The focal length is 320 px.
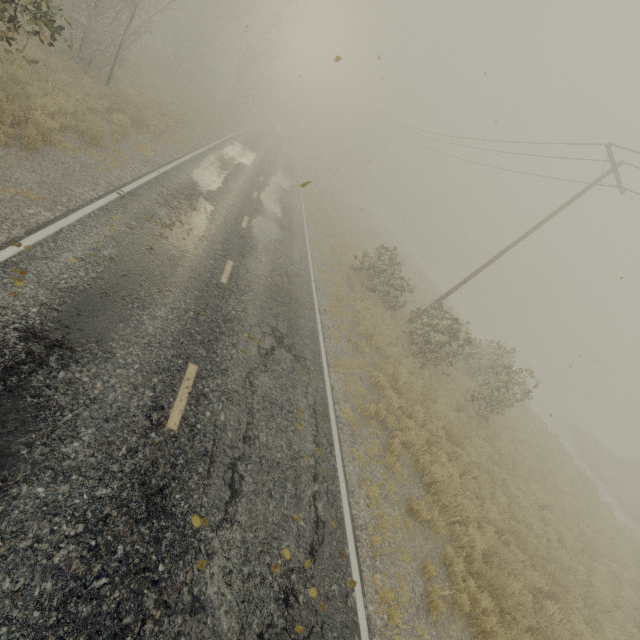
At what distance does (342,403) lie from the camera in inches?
354

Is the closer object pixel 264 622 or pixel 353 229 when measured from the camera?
pixel 264 622

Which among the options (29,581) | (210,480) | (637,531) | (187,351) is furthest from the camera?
(637,531)

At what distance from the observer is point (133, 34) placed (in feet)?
49.1

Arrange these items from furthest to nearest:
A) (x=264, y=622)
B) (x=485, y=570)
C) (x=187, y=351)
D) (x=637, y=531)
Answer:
(x=637, y=531), (x=485, y=570), (x=187, y=351), (x=264, y=622)

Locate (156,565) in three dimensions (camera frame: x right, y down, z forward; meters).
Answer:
(-1.92, 2.88, 3.75)

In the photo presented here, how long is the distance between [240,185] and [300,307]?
10057 mm

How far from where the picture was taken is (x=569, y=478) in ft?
53.5

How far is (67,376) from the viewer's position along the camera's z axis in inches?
184

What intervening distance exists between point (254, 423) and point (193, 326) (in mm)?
2566

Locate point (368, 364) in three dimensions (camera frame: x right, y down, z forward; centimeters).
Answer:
(181, 166, 1194)

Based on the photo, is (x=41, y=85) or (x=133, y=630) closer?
(x=133, y=630)

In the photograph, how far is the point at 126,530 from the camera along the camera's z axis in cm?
381

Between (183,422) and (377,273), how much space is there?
49.0 ft

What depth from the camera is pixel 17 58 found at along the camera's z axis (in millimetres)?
11398

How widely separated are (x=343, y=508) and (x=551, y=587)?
664 cm

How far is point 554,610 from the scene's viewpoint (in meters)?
7.43

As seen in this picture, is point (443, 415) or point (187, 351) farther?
point (443, 415)

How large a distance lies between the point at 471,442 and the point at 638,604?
6.96 m

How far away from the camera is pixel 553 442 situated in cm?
2006
